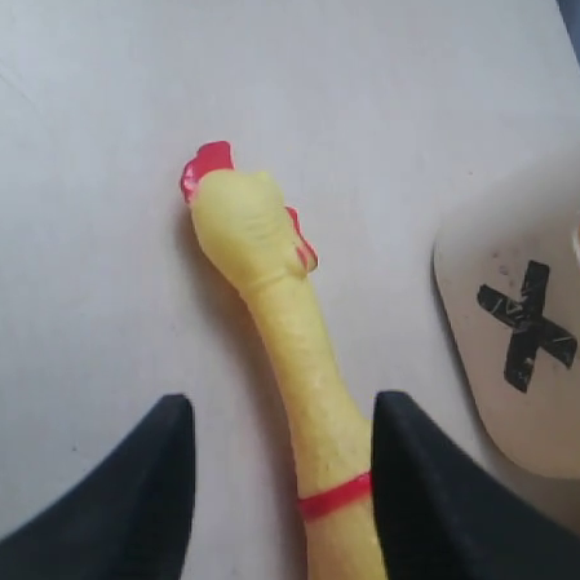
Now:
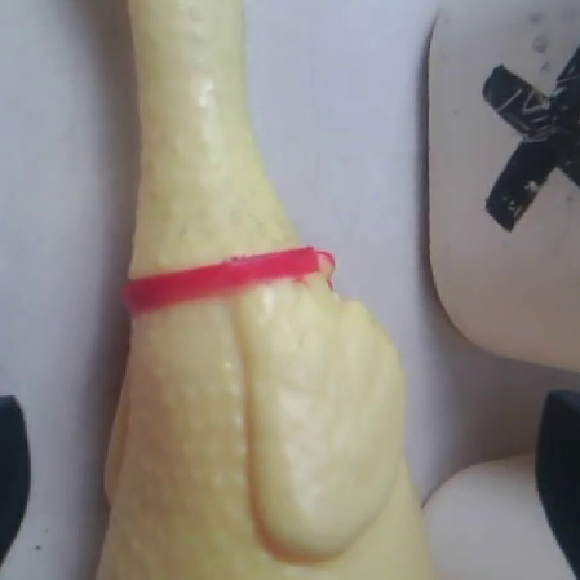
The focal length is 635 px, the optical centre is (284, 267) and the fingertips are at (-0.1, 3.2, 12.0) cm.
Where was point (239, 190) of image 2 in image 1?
[351, 433]
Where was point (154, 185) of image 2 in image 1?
[302, 439]
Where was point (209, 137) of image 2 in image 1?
[326, 405]
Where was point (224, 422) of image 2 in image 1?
[381, 575]
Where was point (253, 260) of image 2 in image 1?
[370, 473]
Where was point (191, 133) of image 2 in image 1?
[316, 405]
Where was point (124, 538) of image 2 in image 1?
out of view
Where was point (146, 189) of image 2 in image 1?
[297, 442]
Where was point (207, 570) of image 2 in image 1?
out of view
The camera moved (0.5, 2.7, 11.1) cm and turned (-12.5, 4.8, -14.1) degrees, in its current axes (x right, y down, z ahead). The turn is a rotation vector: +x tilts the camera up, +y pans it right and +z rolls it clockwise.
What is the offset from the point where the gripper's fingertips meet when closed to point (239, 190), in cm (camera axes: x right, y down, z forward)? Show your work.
In image 1: (351, 433)
Lens distortion: small
Corrected for the turn = (351, 433) rotated by (12.5, -4.8, 14.1) degrees = (272, 296)
Shift in y = 296 − 190 = 106 px
Pixels from centre = 296 − 267 = 29 px
Depth = (focal length × move down − pixels from centre × move ahead) ÷ shift = (635 × 2.7 − 29 × 11.1) ÷ 106 = (1714.5 − 321.9) ÷ 106 = 1392.6 ÷ 106 = 13.1 cm
Right of the camera = (x − centre x) × depth ÷ focal length = (239 − 284) × 13.1 ÷ 635 = -0.9 cm
Down from the camera = (y − centre y) × depth ÷ focal length = (190 − 267) × 13.1 ÷ 635 = -1.6 cm
Offset = (right, down, depth) − fingertips = (-0.9, -1.6, 13.1) − (-0.1, 3.2, 12.0) = (-0.8, -4.8, 1.1) cm
Would closing now pinch that exact spot? no
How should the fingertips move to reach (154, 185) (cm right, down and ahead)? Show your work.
In image 1: (302, 439)
Lens distortion: small
Corrected for the turn = (302, 439) rotated by (12.5, -4.8, 14.1) degrees = (225, 291)
Shift in y = 291 − 185 = 106 px
Pixels from centre = 291 − 267 = 24 px
Depth = (focal length × move down − pixels from centre × move ahead) ÷ shift = (635 × 2.7 − 24 × 11.1) ÷ 106 = (1714.5 − 266.4) ÷ 106 = 1448.1 ÷ 106 = 13.7 cm
Right of the camera = (x − centre x) × depth ÷ focal length = (154 − 284) × 13.7 ÷ 635 = -2.8 cm
Down from the camera = (y − centre y) × depth ÷ focal length = (185 − 267) × 13.7 ÷ 635 = -1.8 cm
Offset = (right, down, depth) − fingertips = (-2.8, -1.8, 13.7) − (-0.1, 3.2, 12.0) = (-2.7, -5.0, 1.7) cm
Would closing now pinch that exact spot? no
